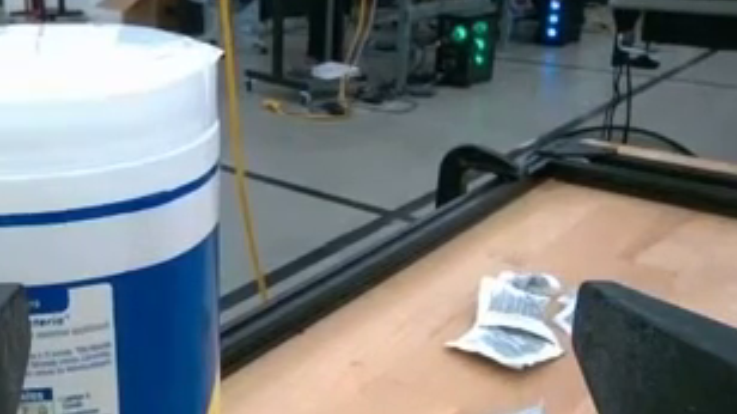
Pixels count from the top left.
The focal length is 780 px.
The distance from the camera to the bottle at [120, 362] is 0.2 meters.
A straight line from the bottle at [120, 362] to the point at [518, 96] would be 4.8 meters long.
The estimated depth of the point at [242, 245] from the camera is 2.6 meters.
Comparing the point at [518, 96] with the point at [530, 362], the object at greater depth is the point at [518, 96].
